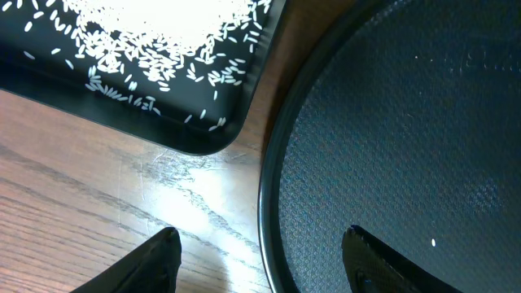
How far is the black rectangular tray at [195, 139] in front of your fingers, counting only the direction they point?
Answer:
The black rectangular tray at [195, 139] is 91 mm ahead.
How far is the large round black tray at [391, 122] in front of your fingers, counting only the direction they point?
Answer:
The large round black tray at [391, 122] is 111 mm ahead.
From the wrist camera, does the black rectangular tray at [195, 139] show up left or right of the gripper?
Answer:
From what I can see, left.
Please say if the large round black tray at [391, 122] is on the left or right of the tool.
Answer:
I'd say right.
